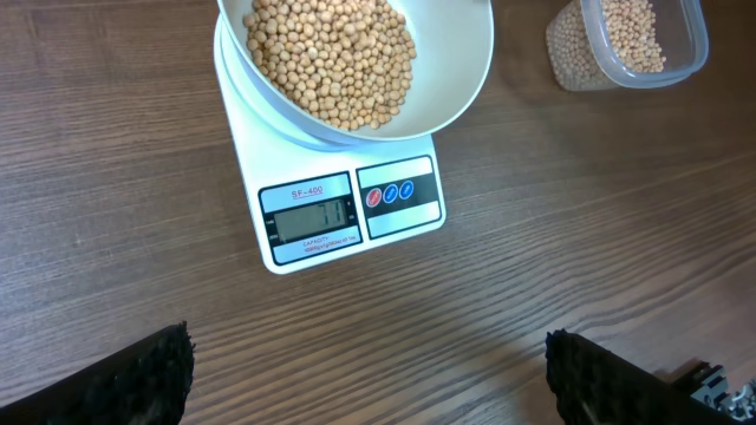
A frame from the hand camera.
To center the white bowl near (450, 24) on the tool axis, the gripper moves 2.0 inches right and 2.9 inches up.
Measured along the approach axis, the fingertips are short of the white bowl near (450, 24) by 9.1 inches.
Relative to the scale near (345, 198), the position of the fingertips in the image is lower.
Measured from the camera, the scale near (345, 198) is 11.2 inches away.
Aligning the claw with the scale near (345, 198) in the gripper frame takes 1.0 inches left and 1.7 inches down.
